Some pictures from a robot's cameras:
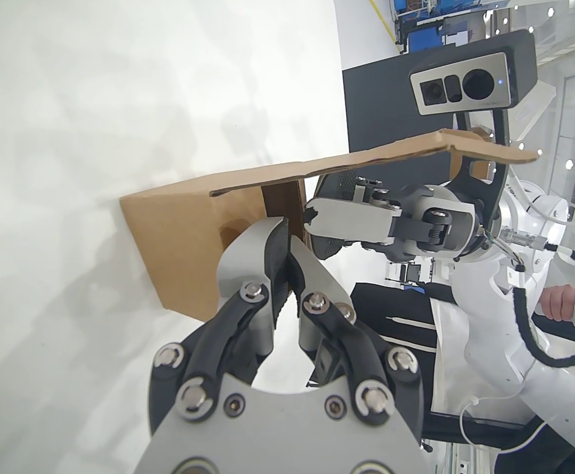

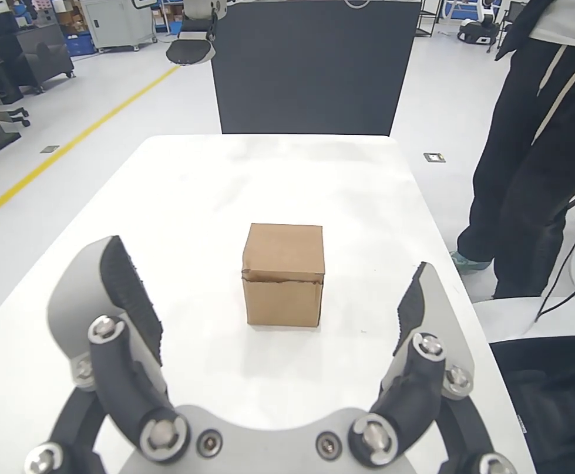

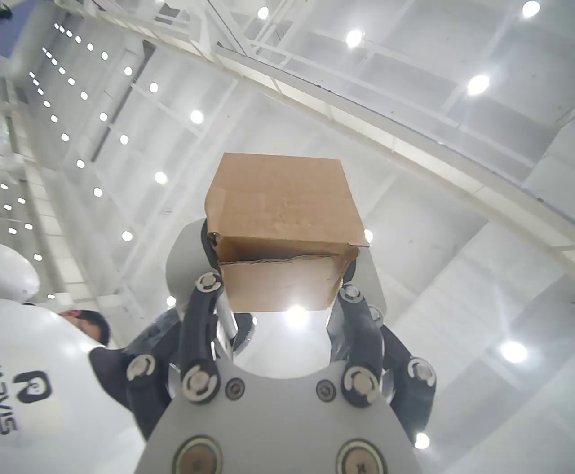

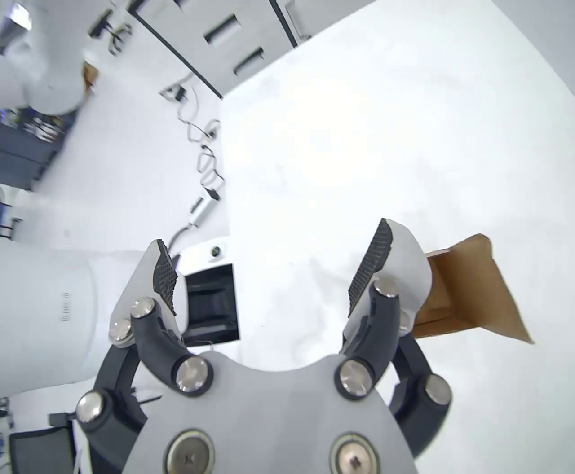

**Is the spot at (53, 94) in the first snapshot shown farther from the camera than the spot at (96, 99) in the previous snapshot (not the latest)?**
No

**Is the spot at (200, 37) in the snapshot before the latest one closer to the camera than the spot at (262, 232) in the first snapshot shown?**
No

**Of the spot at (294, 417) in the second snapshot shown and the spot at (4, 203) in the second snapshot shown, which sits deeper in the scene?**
The spot at (4, 203) in the second snapshot shown

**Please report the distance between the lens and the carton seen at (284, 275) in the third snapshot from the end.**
256 mm

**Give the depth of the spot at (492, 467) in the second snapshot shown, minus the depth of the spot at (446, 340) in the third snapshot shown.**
-3140 mm

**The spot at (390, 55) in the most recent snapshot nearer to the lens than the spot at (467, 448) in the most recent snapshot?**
No

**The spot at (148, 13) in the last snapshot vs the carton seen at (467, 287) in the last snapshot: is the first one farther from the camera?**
Yes

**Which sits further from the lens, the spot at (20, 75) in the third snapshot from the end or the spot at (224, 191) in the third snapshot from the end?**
The spot at (20, 75) in the third snapshot from the end

